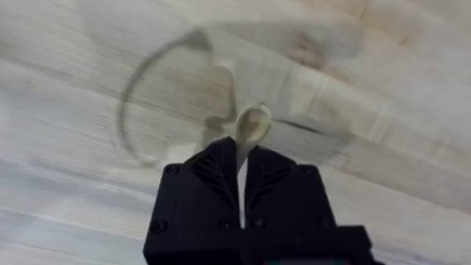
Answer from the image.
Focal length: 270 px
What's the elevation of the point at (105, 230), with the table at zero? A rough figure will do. approximately 0 millimetres
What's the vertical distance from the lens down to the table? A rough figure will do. approximately 259 millimetres
